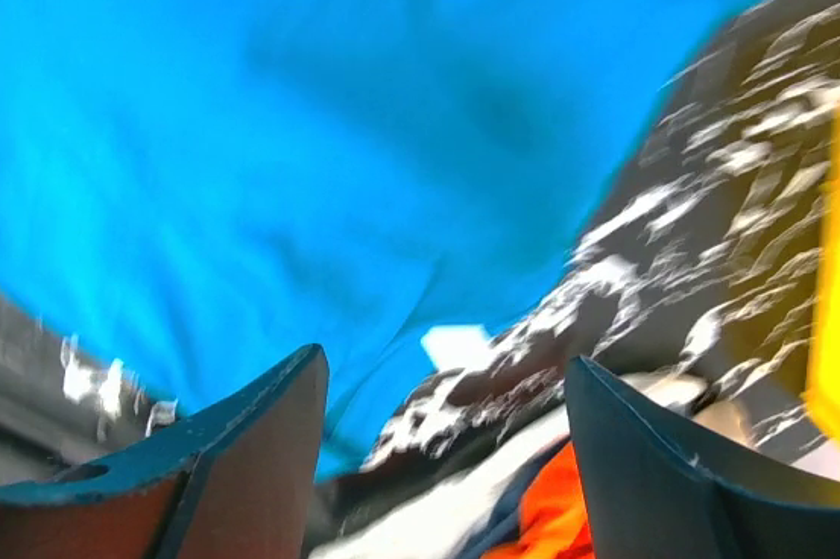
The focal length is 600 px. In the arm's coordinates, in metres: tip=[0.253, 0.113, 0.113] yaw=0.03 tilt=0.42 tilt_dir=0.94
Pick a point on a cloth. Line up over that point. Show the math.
Cloth: pixel (251, 138)
Going straight down, the gripper lands at: (378, 216)
Offset right in the picture ≈ -0.041 m
Offset up in the picture ≈ 0.033 m
Picture right, in the arm's axes = (cos(yaw), sin(yaw)) = (cos(0.03), sin(0.03)) = (1.000, 0.030)
Picture up, in the arm's axes = (-sin(yaw), cos(yaw)) = (-0.030, 1.000)
Move = offset right × picture right + offset up × picture up = -0.041 × (1.000, 0.030) + 0.033 × (-0.030, 1.000) = (-0.042, 0.032) m
Target = tip + move = (0.253, 0.113) + (-0.042, 0.032) = (0.211, 0.145) m
Distance to move = √((-0.042)² + 0.032²) = 0.053 m
Lined up before moving (within 0.02 m)? 0.053 ≥ 0.02, so no
